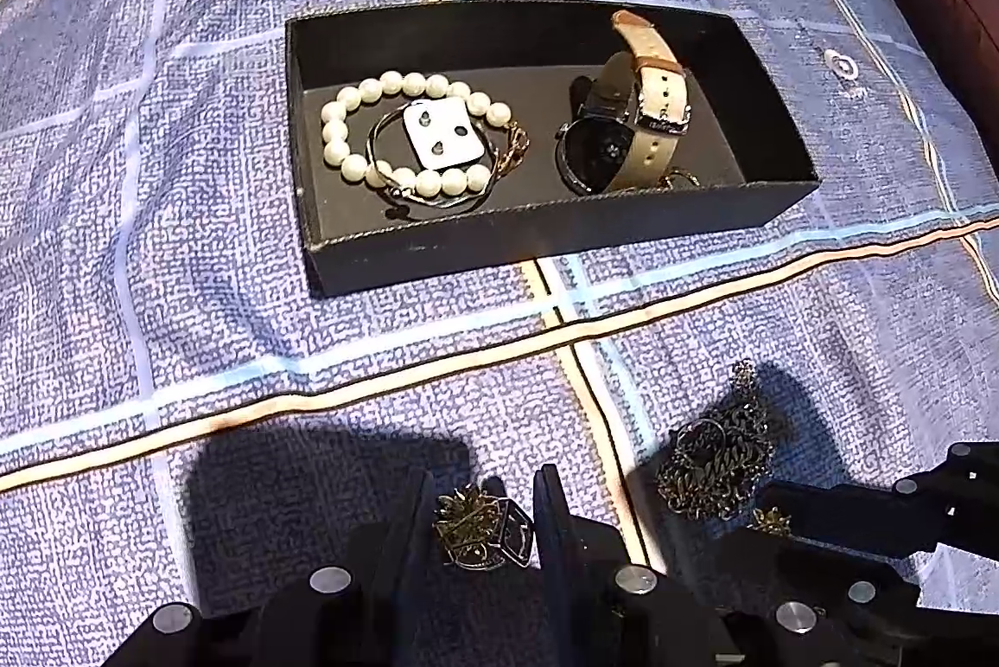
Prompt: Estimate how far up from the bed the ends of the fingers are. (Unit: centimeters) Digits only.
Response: 3.8

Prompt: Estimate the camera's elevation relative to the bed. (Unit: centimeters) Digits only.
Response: 17.1

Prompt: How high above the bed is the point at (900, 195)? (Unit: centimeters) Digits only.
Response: 1.6

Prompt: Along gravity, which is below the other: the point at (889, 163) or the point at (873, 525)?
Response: point at (889, 163)

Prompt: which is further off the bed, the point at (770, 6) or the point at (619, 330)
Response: point at (770, 6)

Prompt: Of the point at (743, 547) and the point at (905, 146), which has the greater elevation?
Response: point at (743, 547)

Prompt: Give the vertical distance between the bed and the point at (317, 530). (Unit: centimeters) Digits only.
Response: 0.0

